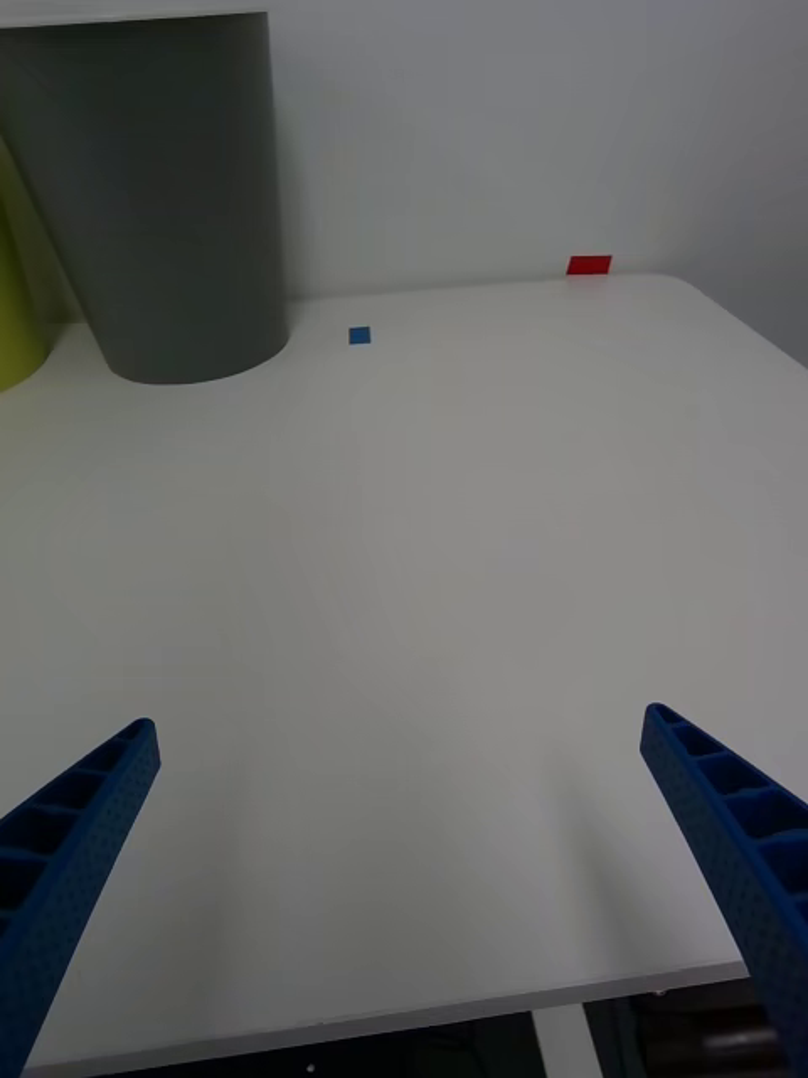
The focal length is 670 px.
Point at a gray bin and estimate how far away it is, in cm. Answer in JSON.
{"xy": [159, 204], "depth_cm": 40.4}
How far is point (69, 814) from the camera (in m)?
0.109
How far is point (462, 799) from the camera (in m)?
0.234
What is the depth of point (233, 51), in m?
0.377
